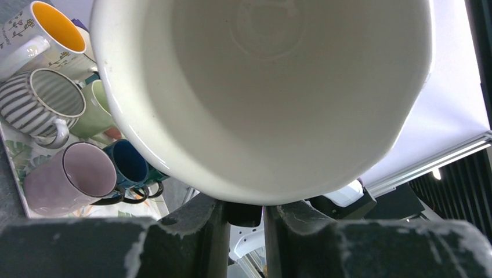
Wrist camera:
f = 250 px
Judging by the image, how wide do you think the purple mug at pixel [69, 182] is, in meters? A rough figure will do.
0.08 m
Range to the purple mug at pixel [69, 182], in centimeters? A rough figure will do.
32 cm
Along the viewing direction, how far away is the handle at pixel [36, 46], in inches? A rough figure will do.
14 in
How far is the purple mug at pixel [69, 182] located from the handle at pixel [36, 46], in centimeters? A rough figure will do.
20 cm
